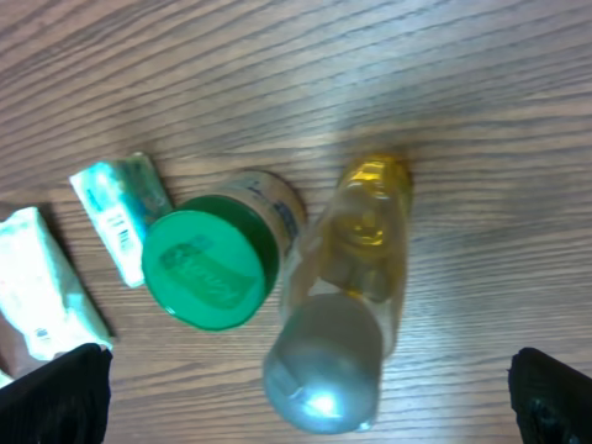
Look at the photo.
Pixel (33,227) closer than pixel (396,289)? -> no
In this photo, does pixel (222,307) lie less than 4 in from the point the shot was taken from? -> no
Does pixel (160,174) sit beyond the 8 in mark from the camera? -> yes
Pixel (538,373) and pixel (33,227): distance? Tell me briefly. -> Around 12.8 in.
